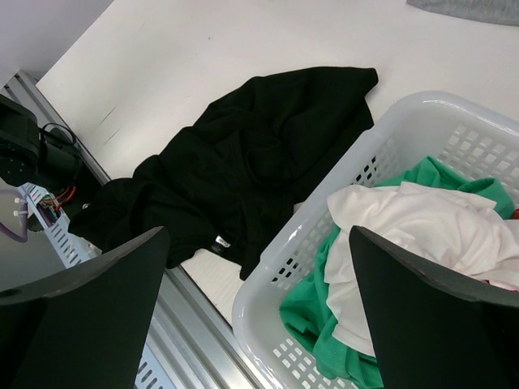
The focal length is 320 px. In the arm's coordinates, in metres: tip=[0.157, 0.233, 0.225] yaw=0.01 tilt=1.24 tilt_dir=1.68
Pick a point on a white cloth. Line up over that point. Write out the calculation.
White cloth: at (452, 228)
Where the gripper would land: (310, 272)
Offset right in the image ≈ 0.103 m
Offset up in the image ≈ 0.015 m
Image right, in the arm's axes = (cos(yaw), sin(yaw)) = (cos(0.01), sin(0.01)) = (1.000, 0.010)
Image up, in the arm's axes = (-sin(yaw), cos(yaw)) = (-0.010, 1.000)
Move = offset right × image right + offset up × image up = 0.103 × (1.000, 0.010) + 0.015 × (-0.010, 1.000) = (0.103, 0.016) m
Target = tip + move = (0.157, 0.233) + (0.103, 0.016) = (0.260, 0.249) m
Distance to move = √(0.103² + 0.016²) = 0.104 m
Lined up already (within 0.02 m)? 0.104 ≥ 0.02, so no
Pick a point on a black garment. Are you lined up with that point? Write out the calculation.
Black garment: at (229, 178)
Where the gripper would land: (310, 272)
Offset right in the image ≈ -0.083 m
Offset up in the image ≈ 0.105 m
Image right, in the arm's axes = (cos(yaw), sin(yaw)) = (cos(0.01), sin(0.01)) = (1.000, 0.010)
Image up, in the arm's axes = (-sin(yaw), cos(yaw)) = (-0.010, 1.000)
Move = offset right × image right + offset up × image up = -0.083 × (1.000, 0.010) + 0.105 × (-0.010, 1.000) = (-0.084, 0.104) m
Target = tip + move = (0.157, 0.233) + (-0.084, 0.104) = (0.073, 0.337) m
Distance to move = √((-0.084)² + 0.104²) = 0.134 m
Lined up (within 0.02 m)? 0.134 ≥ 0.02, so no
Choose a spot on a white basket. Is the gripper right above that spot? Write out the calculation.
White basket: at (439, 125)
Where the gripper would land: (310, 272)
Offset right in the image ≈ 0.121 m
Offset up in the image ≈ 0.114 m
Image right, in the arm's axes = (cos(yaw), sin(yaw)) = (cos(0.01), sin(0.01)) = (1.000, 0.010)
Image up, in the arm's axes = (-sin(yaw), cos(yaw)) = (-0.010, 1.000)
Move = offset right × image right + offset up × image up = 0.121 × (1.000, 0.010) + 0.114 × (-0.010, 1.000) = (0.120, 0.115) m
Target = tip + move = (0.157, 0.233) + (0.120, 0.115) = (0.277, 0.348) m
Distance to move = √(0.120² + 0.115²) = 0.166 m
Lined up (within 0.02 m)? 0.166 ≥ 0.02, so no
